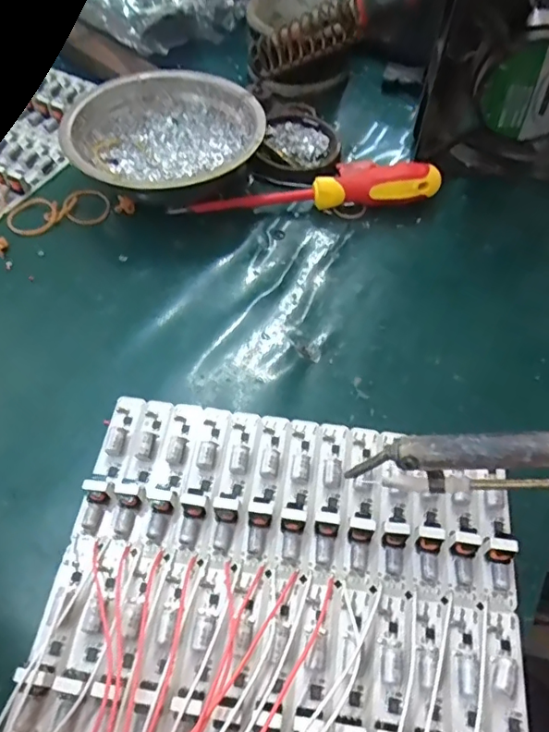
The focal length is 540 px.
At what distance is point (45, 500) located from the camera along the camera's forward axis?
0.250 metres

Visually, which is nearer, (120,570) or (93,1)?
(120,570)

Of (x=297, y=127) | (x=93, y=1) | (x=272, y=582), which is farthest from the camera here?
(x=93, y=1)

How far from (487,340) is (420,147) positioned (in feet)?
0.534

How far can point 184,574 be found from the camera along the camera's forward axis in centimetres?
23.3

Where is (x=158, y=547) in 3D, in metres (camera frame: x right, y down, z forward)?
(-0.052, 0.081, 0.239)

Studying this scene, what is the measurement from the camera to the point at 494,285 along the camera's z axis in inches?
12.65

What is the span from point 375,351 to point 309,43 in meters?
0.225

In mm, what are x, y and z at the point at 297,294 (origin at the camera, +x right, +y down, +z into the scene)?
(14, -43, 322)

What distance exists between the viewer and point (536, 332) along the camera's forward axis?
301mm

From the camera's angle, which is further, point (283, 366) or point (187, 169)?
point (187, 169)

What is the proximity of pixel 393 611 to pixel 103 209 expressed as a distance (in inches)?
11.65

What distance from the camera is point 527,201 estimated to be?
1.228 feet

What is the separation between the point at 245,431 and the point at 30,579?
0.377 ft

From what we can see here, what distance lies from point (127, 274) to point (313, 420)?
0.149 m

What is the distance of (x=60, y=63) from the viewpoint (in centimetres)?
45.9

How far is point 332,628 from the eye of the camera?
22.3 cm

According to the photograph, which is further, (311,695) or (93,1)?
(93,1)

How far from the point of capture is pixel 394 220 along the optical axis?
35.9cm

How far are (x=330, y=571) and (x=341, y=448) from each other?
2.29 inches

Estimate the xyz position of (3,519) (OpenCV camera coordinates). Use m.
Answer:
(-0.124, 0.070, 0.245)

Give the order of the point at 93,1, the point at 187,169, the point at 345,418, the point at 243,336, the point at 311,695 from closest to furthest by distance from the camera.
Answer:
1. the point at 311,695
2. the point at 345,418
3. the point at 243,336
4. the point at 187,169
5. the point at 93,1

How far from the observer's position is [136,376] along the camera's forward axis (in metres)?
0.288
